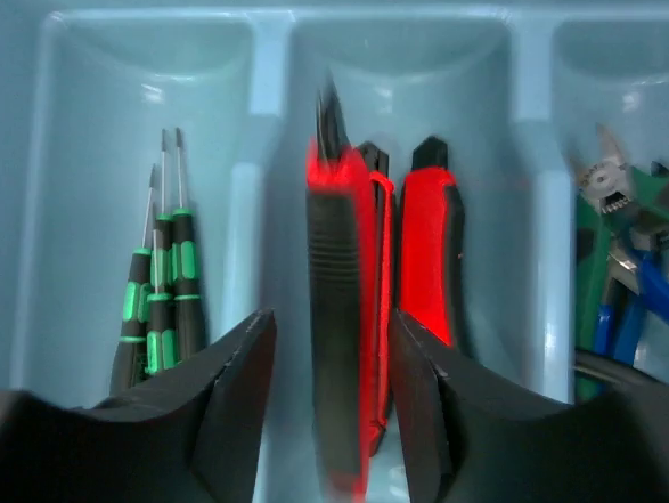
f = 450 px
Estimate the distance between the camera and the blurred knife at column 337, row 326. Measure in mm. 156
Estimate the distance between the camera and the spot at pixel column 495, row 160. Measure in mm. 222
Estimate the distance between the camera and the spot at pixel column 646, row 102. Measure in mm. 240
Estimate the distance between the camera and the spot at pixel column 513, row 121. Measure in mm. 204
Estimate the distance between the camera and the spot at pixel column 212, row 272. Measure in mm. 249
